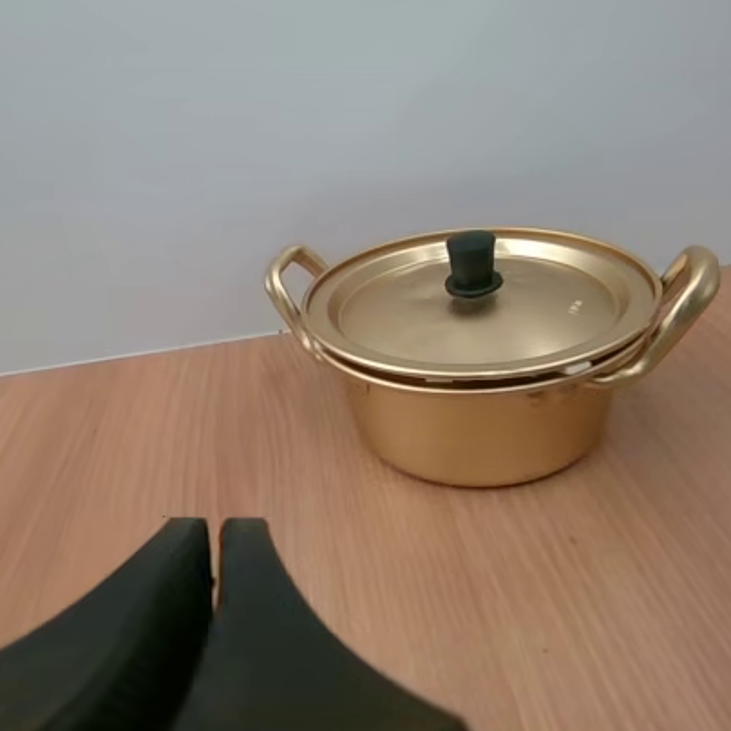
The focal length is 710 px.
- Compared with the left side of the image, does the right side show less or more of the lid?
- more
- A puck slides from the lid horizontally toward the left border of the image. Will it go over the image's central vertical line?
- yes
